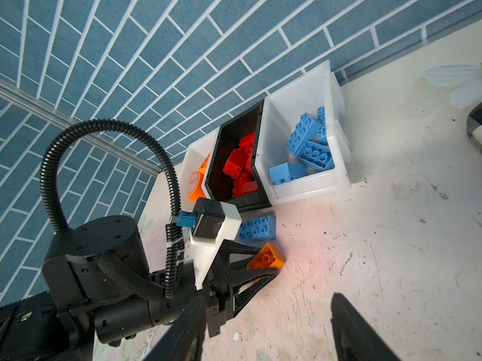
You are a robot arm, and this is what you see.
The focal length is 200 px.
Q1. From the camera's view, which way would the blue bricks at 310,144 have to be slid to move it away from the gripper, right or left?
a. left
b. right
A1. b. right

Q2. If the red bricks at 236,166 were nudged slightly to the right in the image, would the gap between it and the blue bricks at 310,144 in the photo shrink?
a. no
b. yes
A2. b. yes

